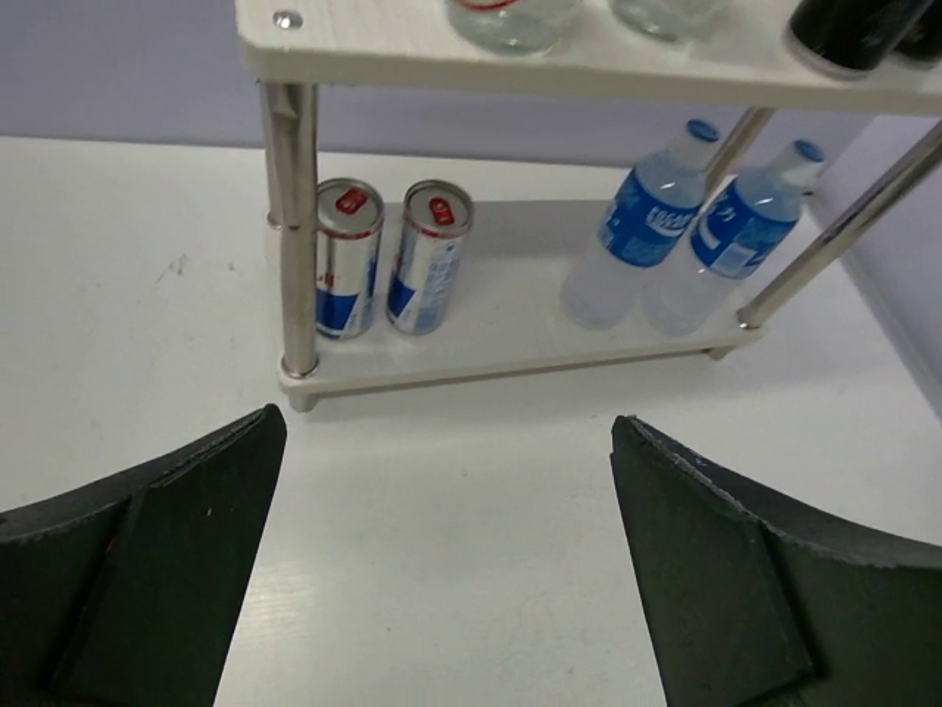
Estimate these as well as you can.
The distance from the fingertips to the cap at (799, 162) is 40.0 centimetres.
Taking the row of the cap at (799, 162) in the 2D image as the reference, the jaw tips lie below it.
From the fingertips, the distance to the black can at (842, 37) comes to 31.9 centimetres.
